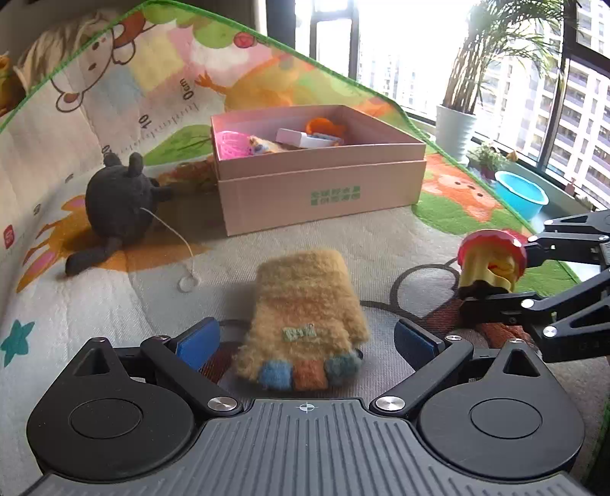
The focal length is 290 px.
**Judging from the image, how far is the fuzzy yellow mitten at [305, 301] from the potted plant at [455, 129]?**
188.5 centimetres

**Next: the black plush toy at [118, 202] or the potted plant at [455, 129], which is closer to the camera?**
The black plush toy

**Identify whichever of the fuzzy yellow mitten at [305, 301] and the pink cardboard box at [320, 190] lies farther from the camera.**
The pink cardboard box

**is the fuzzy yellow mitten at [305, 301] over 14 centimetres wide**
No

